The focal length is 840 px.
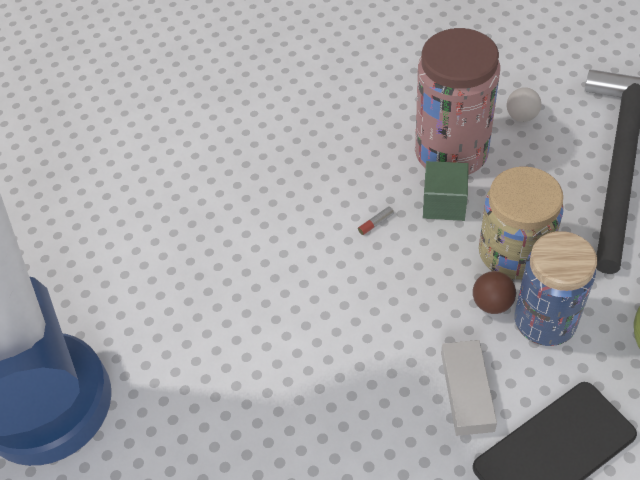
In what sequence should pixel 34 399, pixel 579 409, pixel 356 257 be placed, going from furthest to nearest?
pixel 356 257 → pixel 579 409 → pixel 34 399

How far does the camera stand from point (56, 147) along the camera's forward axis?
1026mm

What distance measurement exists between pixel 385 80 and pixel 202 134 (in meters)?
0.238

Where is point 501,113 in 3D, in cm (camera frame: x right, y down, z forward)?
(21.7, -15.1, 100.8)

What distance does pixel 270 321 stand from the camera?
0.863m

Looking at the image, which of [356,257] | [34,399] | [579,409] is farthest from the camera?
[356,257]

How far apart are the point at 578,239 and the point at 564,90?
0.329m

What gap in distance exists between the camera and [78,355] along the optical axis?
2.674ft

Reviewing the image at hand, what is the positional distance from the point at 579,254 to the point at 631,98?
31.5cm

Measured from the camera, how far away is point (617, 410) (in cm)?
77.4

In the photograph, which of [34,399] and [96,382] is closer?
[34,399]

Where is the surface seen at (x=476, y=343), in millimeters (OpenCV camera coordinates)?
(150, 99, 808)

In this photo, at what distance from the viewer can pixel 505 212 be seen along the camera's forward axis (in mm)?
797

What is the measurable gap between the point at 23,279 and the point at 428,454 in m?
0.386

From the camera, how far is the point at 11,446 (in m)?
0.765

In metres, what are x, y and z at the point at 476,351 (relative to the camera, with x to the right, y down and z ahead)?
(0.149, 0.106, 0.803)

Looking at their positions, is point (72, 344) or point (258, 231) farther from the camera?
point (258, 231)

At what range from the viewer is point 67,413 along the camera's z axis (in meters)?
0.780

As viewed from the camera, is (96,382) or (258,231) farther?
(258,231)

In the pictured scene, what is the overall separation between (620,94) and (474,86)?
0.836 ft

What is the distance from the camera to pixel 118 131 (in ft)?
3.393

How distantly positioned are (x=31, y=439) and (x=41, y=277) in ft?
0.681

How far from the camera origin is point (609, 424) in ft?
2.512
